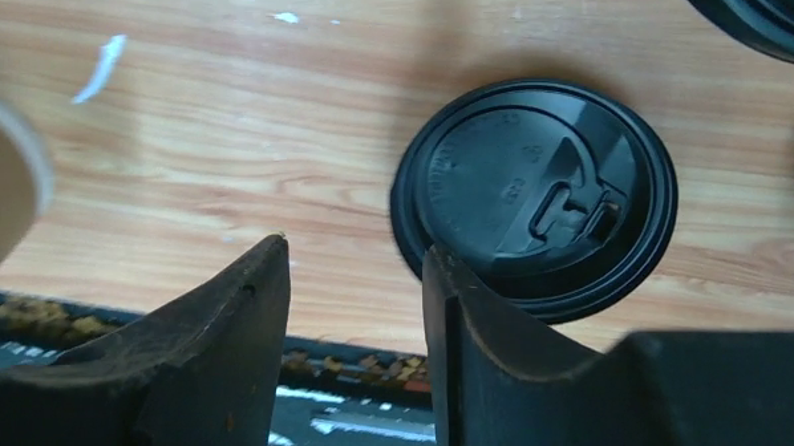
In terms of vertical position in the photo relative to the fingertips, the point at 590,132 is further up.
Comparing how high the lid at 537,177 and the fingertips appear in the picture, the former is higher.
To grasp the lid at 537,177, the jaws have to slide right.
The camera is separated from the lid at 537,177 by 19.7 centimetres.
